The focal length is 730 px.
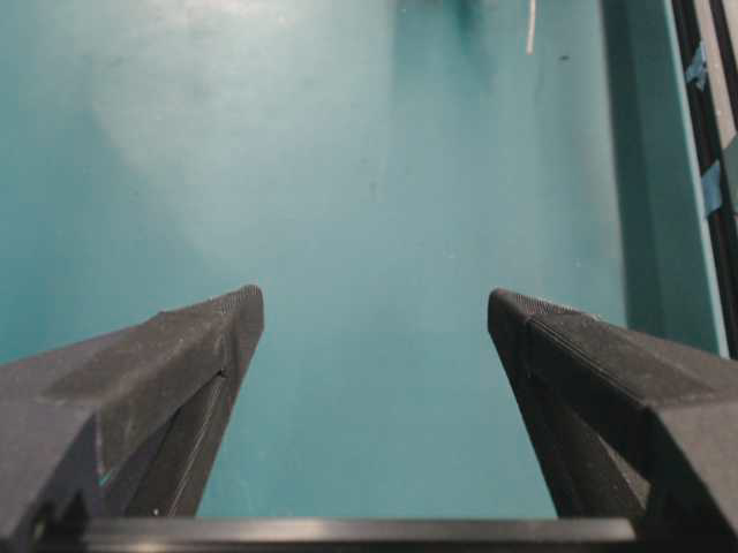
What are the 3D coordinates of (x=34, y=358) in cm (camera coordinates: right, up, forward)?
(-4.8, -1.3, 10.8)

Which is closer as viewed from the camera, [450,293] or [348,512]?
[348,512]

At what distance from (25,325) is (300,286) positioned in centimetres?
10.1

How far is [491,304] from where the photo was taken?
6.50 inches

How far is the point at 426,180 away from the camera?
304 millimetres

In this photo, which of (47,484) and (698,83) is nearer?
(47,484)

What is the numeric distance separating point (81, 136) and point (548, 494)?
23.3 centimetres

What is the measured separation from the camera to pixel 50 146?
0.308 m

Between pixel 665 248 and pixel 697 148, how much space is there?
0.042 metres

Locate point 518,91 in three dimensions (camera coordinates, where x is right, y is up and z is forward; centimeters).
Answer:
(7.2, 8.1, 32.9)

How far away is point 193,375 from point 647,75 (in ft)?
0.937

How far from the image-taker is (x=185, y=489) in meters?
0.129

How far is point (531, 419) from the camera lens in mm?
145

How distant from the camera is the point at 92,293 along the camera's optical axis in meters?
0.275

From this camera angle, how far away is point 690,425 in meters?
0.093

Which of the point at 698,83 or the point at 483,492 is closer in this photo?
the point at 483,492

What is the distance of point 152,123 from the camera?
31.5 centimetres

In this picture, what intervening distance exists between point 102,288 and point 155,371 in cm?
18.1

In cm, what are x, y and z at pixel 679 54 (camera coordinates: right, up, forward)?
(15.1, 10.1, 34.2)

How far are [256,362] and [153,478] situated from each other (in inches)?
5.46

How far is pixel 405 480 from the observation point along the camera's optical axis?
24.5cm

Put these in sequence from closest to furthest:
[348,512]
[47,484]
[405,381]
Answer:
1. [47,484]
2. [348,512]
3. [405,381]

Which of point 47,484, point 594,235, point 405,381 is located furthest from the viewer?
point 594,235
